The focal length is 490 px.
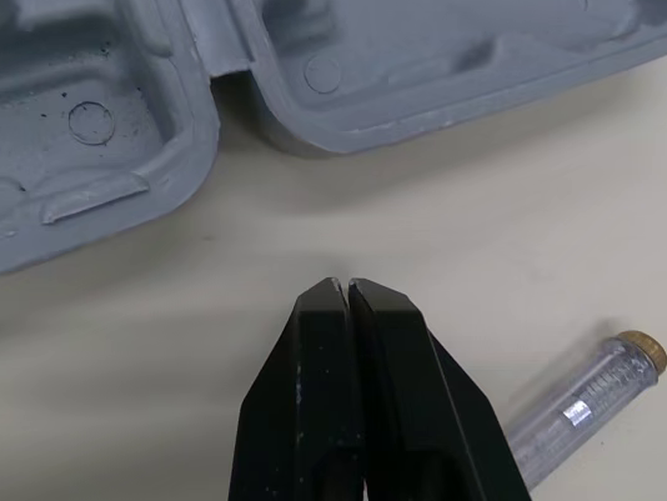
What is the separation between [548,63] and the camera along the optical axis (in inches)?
4.83

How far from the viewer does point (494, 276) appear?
0.391 feet

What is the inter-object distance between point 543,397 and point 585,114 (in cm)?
7.2

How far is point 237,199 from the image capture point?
0.10m

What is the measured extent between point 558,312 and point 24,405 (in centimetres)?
11.9

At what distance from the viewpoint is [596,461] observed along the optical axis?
0.12 m

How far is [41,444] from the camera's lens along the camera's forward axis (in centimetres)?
8.0

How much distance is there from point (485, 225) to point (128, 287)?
0.08m

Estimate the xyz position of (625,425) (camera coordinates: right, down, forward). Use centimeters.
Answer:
(7.5, 4.5, 12.9)

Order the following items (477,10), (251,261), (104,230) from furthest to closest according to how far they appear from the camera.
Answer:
(477,10), (251,261), (104,230)

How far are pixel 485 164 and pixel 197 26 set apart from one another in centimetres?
7.1

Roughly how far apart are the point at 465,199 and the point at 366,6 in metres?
0.05

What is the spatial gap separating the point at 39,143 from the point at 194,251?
0.110ft

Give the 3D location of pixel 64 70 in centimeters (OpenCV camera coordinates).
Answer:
(-4.9, -3.3, 8.6)

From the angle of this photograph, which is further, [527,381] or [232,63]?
[527,381]

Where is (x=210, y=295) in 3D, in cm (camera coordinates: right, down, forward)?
(-2.4, 0.9, 9.2)

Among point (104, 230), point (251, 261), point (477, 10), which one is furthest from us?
point (477, 10)

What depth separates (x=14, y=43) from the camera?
80mm

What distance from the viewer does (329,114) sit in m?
0.10

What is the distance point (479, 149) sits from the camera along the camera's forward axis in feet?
0.38

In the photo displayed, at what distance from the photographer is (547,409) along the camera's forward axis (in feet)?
0.39

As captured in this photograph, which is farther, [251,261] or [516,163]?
[516,163]
